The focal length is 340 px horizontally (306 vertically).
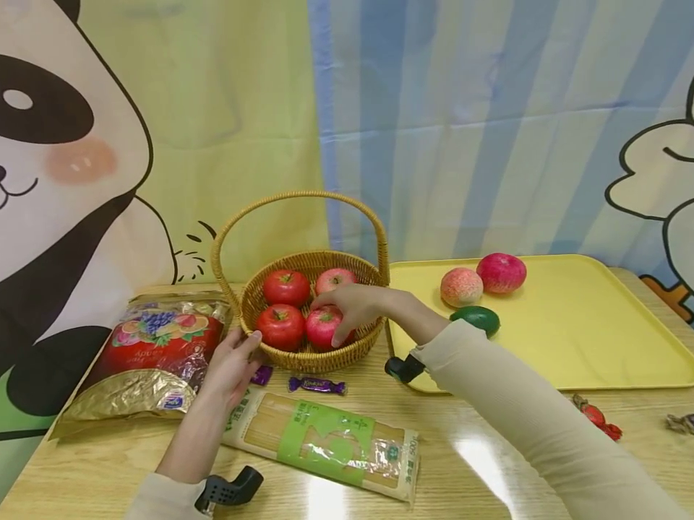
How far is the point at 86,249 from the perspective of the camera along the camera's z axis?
21.09 inches

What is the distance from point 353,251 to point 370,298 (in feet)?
0.792

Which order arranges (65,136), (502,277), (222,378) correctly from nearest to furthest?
(222,378), (65,136), (502,277)

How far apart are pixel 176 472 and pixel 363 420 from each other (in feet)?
0.747

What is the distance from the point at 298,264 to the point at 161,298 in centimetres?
27.6

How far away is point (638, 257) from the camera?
0.694 m

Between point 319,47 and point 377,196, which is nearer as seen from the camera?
point 319,47

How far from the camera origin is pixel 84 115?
0.463 metres

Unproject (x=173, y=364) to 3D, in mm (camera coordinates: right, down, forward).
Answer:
(-262, 176, 494)

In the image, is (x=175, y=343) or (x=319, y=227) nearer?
(x=175, y=343)

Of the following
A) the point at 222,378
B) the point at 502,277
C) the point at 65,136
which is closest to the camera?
the point at 222,378

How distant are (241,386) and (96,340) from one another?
33.2 centimetres

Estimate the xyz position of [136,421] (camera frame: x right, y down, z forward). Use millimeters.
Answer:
(-305, 262, 471)

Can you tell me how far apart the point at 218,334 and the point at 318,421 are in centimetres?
22.9

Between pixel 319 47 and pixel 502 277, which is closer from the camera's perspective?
pixel 319 47

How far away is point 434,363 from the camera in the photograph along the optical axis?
358 millimetres

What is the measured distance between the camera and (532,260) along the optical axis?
0.704 m

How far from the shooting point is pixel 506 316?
0.607 metres

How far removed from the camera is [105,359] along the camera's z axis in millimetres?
505

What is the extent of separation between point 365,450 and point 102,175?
584 mm

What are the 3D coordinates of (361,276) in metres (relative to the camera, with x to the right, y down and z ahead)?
(0.027, 0.033, 0.630)

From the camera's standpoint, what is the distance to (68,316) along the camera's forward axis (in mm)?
511

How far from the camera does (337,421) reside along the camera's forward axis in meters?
0.444
